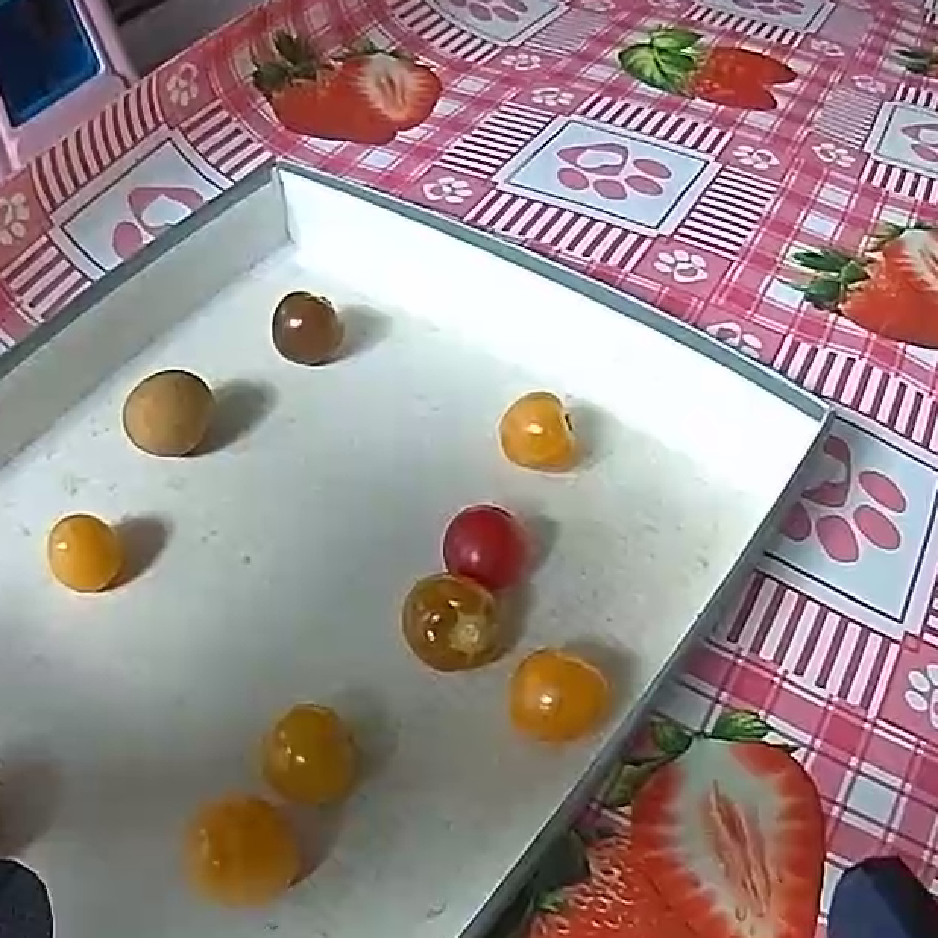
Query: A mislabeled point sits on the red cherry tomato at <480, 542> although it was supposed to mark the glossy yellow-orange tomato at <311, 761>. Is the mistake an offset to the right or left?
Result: right
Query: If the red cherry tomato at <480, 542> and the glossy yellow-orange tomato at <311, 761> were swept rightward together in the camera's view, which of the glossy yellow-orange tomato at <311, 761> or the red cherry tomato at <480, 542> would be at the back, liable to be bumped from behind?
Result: the glossy yellow-orange tomato
